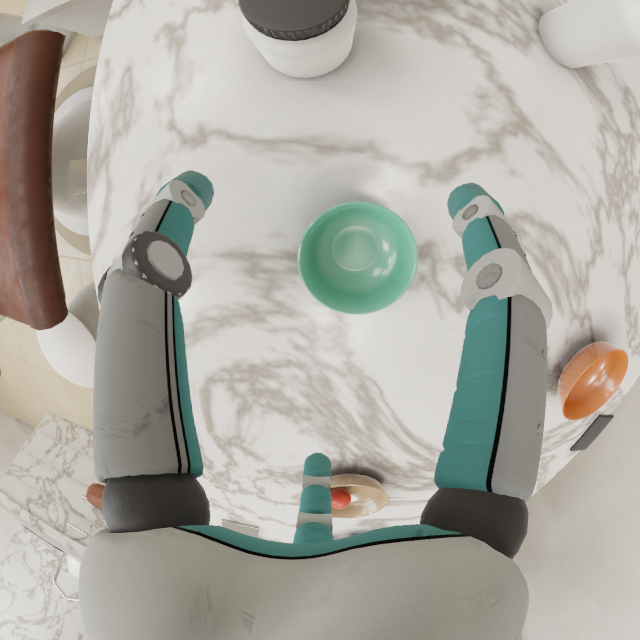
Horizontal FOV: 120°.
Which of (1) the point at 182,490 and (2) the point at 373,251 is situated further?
(2) the point at 373,251

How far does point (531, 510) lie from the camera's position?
73.41 inches

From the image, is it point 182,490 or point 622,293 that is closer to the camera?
point 182,490

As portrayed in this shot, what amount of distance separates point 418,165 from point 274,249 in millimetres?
142

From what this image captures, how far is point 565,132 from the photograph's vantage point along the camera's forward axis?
7.06 inches

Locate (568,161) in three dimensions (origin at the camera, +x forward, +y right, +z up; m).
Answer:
(0.193, 0.236, 0.151)

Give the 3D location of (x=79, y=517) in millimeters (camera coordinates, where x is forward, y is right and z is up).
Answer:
(1216, -1533, -1259)

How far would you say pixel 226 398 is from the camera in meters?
0.36

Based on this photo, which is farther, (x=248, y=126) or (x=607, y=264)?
(x=607, y=264)

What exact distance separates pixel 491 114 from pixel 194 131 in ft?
0.82

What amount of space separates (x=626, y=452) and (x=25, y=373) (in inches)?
173.25

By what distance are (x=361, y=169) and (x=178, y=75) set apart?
179 millimetres

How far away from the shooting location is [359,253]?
0.25 meters

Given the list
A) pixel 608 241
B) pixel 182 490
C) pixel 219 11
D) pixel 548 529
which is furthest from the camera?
pixel 548 529

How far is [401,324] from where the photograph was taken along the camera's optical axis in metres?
0.29

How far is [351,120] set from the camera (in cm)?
20.1

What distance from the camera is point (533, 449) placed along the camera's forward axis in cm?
3.8

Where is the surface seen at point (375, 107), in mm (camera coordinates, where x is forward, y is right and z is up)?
(194, 43, 165)

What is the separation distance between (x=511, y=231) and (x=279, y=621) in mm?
96

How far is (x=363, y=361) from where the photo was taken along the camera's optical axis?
31.7 centimetres

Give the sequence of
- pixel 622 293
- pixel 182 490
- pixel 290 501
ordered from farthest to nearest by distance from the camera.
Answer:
pixel 290 501, pixel 622 293, pixel 182 490

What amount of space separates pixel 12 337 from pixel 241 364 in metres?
2.36

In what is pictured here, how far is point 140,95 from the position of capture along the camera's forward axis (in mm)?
184
